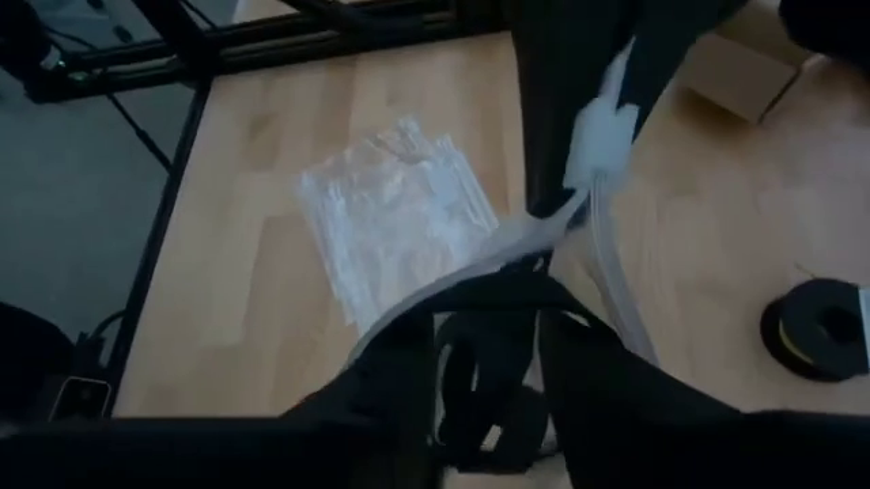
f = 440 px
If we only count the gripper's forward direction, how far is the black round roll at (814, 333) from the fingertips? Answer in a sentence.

The forward distance from the fingertips along the tool axis to the black round roll at (814, 333) is 0.164 m.

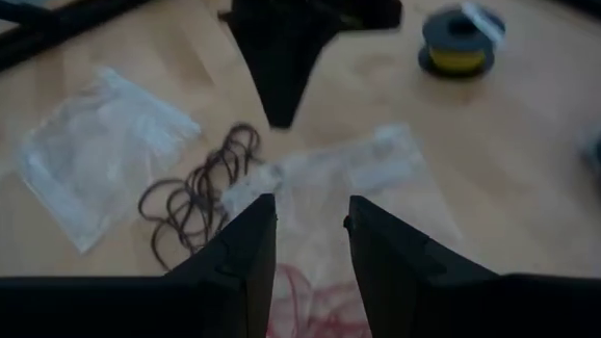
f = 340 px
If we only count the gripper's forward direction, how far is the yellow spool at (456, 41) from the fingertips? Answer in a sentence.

The forward distance from the fingertips along the tool axis to the yellow spool at (456, 41) is 0.216 m.

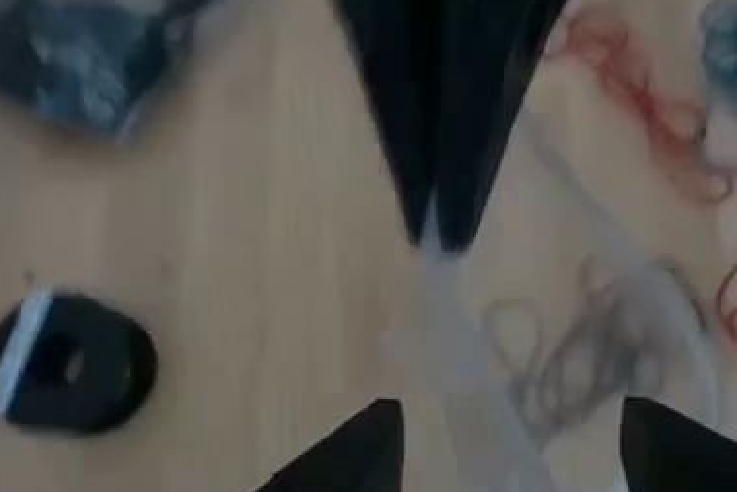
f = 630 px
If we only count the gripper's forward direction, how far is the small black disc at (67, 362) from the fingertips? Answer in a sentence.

The forward distance from the fingertips along the tool axis to the small black disc at (67, 362) is 0.177 m.

